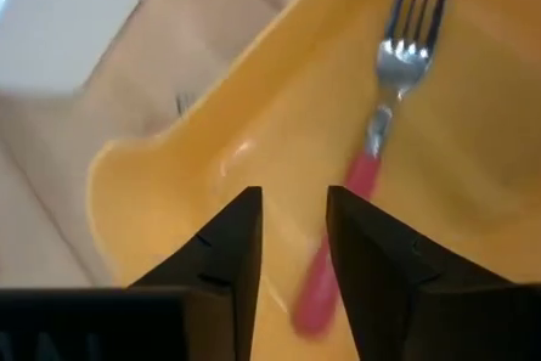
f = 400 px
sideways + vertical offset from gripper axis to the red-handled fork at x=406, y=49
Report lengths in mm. 55 mm right, then 31 mm up.
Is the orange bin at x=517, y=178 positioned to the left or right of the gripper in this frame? Right.
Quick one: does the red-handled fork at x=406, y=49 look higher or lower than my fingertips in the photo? Higher.
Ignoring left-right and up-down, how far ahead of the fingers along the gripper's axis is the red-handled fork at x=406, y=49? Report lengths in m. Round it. 0.09 m.
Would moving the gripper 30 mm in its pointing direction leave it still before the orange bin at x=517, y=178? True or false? True.
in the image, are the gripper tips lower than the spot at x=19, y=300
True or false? False.
